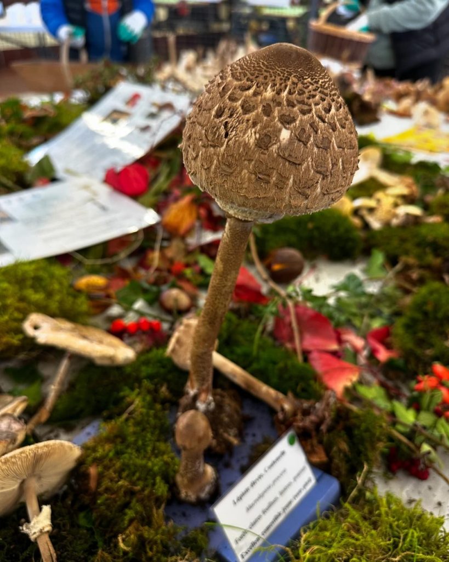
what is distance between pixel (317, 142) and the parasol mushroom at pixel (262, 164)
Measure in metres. ~0.034 m
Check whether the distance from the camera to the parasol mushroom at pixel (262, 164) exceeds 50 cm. no
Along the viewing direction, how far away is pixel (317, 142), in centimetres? That's 32.8 cm.
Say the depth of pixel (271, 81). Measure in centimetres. 32.9 cm or so.
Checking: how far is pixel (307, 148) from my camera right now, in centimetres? It's 32.7 cm away.
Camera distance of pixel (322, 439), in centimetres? It's 44.0 cm away.
